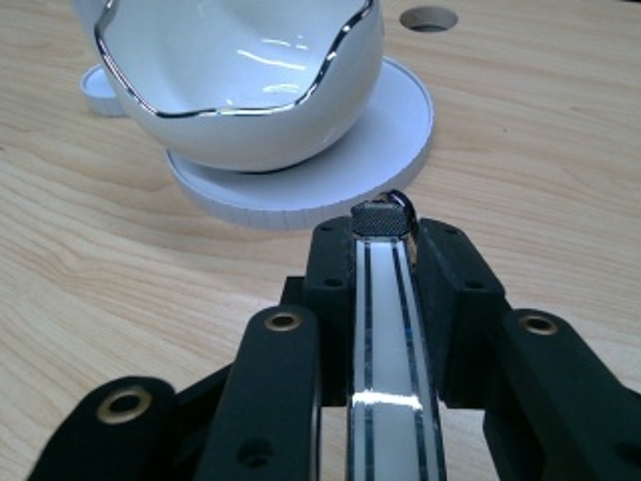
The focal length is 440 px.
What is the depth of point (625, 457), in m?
0.049
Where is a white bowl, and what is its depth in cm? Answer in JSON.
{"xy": [243, 75], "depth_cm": 26.9}
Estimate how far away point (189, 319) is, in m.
0.203
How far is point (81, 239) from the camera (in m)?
0.238
